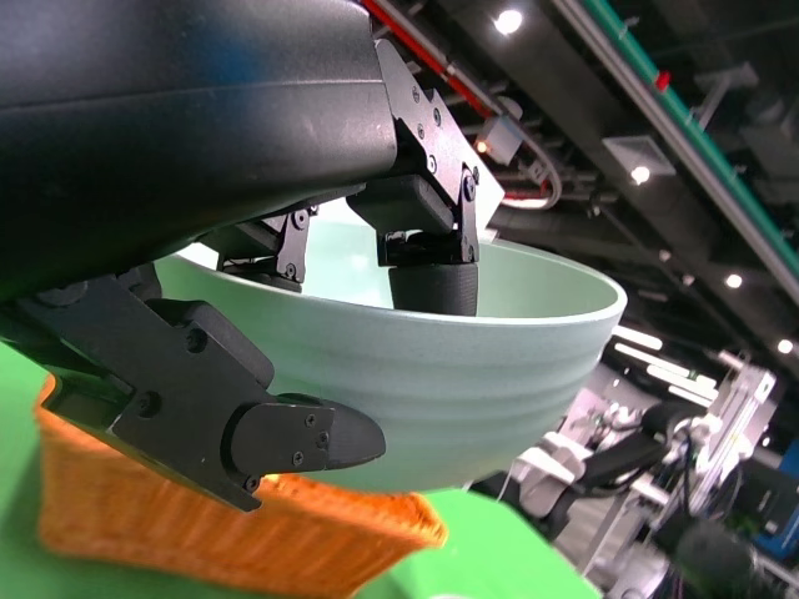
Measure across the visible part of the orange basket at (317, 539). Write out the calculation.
Actual size ≈ 23.1 cm
Edges: (42, 461), (383, 570)
Size in pixels = √((383 - 42)² + (570 - 461)²) = 358 px
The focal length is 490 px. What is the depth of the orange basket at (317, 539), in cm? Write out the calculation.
Distance = focal length × actual size / size in pixels = 490 × 23.1 / 358 = 31.6 cm
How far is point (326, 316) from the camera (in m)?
0.14
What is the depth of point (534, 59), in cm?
367.2
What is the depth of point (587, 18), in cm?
287.4
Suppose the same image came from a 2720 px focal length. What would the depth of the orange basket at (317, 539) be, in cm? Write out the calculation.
Distance = focal length × actual size / size in pixels = 2720 × 23.1 / 358 = 175.5 cm
